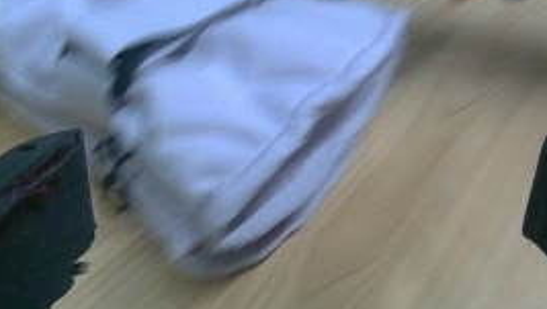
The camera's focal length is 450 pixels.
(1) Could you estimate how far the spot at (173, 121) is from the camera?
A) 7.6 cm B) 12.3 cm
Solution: B) 12.3 cm
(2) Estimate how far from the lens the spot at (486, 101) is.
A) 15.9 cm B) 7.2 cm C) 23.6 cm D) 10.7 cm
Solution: C) 23.6 cm
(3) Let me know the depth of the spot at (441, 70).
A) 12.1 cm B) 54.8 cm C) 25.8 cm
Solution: C) 25.8 cm
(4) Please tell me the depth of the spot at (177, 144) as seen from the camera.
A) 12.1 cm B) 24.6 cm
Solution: A) 12.1 cm
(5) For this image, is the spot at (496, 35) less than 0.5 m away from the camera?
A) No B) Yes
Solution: B) Yes
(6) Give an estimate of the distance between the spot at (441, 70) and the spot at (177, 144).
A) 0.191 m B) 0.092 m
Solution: A) 0.191 m
